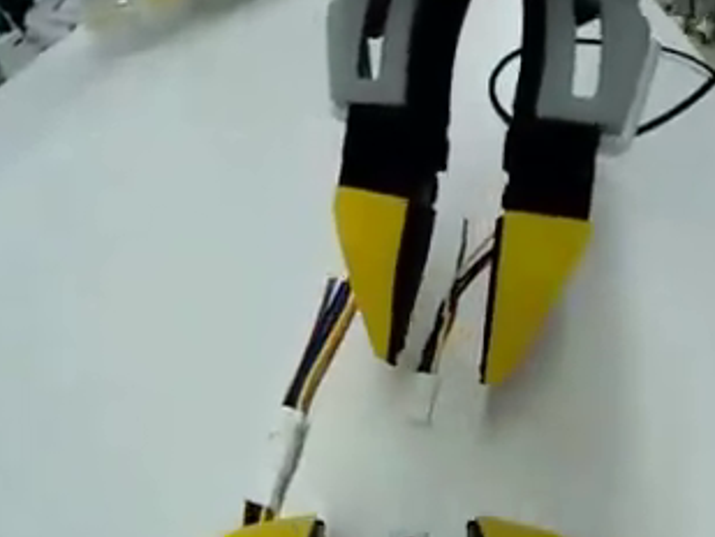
### Report the depth value at pixel <378, 283>.
A) 21 cm B) 13 cm
B)

### What distance is there between the white bench seen at <19, 415> and pixel <378, 283>?
A) 19 cm B) 41 cm
A)

### Length of the straight line joining pixel <313, 112> and pixel <392, 86>?
A) 21 cm B) 14 cm
A)

### I need to know: is pixel <12, 68> over 600 cm from the camera?
A) No B) Yes
A)

### Given pixel <255, 156> and the white bench seen at <19, 415>, return the one closer to the camera.
A) pixel <255, 156> B) the white bench seen at <19, 415>
B)

### Which of the two, pixel <392, 86> or pixel <426, 288>, is further from the camera?
A) pixel <426, 288> B) pixel <392, 86>
A)

### What distance is pixel <313, 112> from the camera at?
A) 17 cm B) 31 cm
B)

